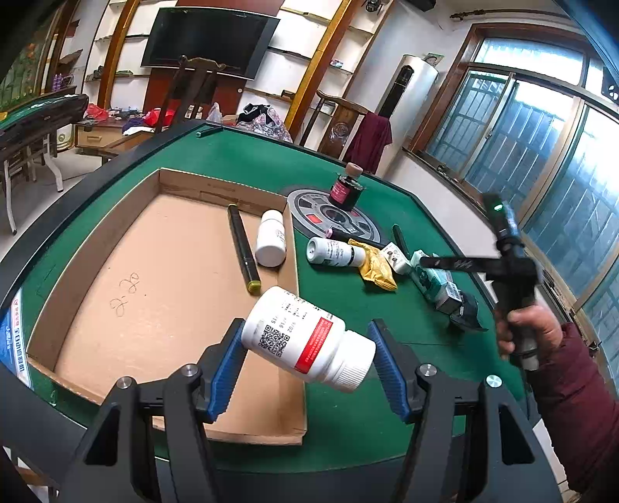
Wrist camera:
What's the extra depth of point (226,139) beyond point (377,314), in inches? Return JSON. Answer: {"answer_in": 11.0}
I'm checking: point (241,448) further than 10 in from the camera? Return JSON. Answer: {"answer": false}
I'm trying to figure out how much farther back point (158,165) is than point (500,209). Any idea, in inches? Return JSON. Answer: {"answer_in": 5.6}
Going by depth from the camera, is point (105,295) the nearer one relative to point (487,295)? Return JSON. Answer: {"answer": true}
